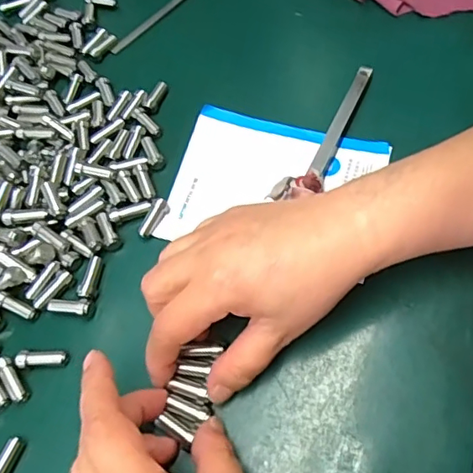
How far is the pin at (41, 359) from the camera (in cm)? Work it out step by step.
Edges: (13, 361), (69, 357)
Real size ≈ 3.2 cm
Apparent size = √((69 - 13)² + (361 - 357)²) = 56 px
Focal length ≈ 530 px
Distance from the camera = focal length · real size / apparent size = 530 · 3.2 / 56 = 30.3 cm
